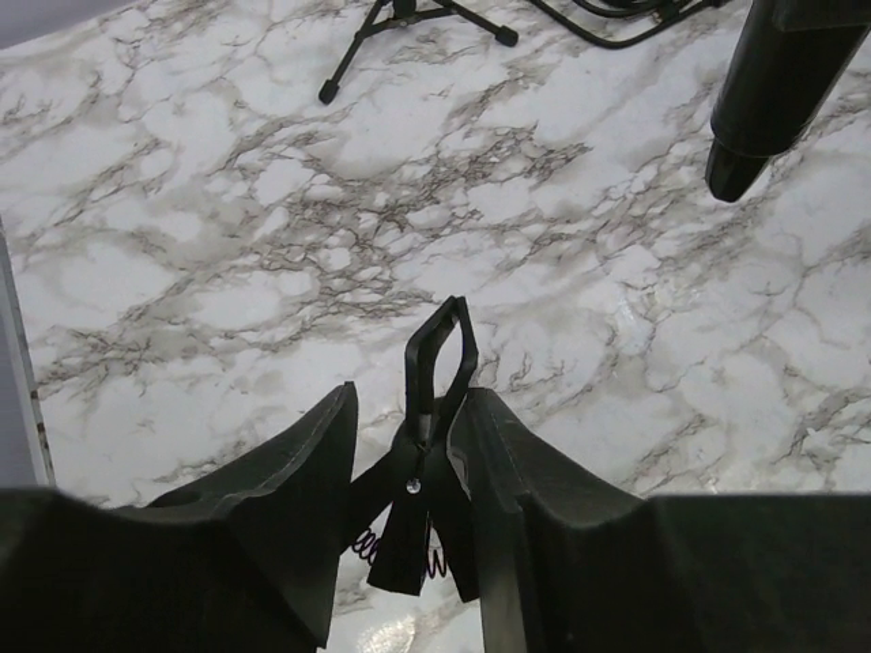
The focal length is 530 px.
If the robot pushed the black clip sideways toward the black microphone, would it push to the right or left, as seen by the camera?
Right.
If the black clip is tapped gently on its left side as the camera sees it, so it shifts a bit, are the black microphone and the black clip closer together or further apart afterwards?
Closer together.
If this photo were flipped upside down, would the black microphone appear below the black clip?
Yes.
